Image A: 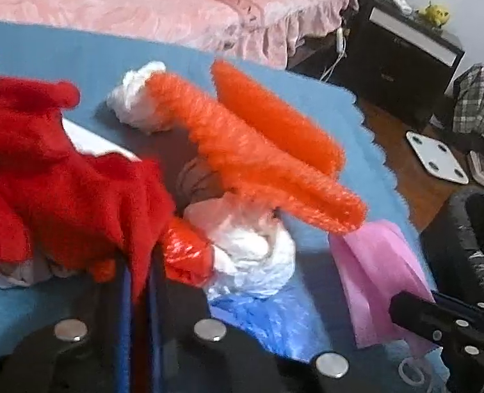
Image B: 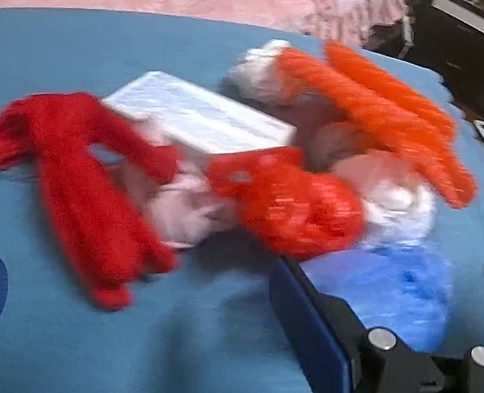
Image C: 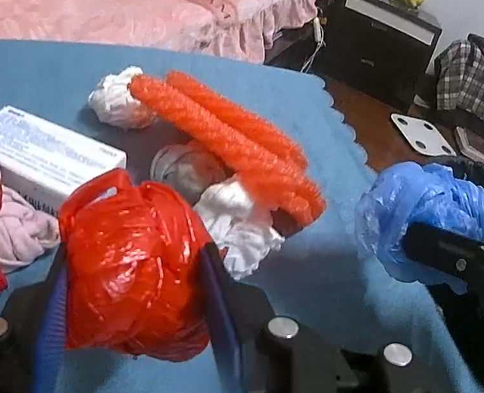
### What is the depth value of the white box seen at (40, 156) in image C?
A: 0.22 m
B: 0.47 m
A

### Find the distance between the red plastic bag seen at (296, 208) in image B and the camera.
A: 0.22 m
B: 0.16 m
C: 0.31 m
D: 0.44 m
B

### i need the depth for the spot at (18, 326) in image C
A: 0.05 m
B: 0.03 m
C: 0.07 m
C

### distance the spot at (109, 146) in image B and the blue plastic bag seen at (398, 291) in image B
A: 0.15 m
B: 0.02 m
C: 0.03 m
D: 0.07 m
A

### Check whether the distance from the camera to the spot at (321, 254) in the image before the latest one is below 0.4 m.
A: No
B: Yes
B

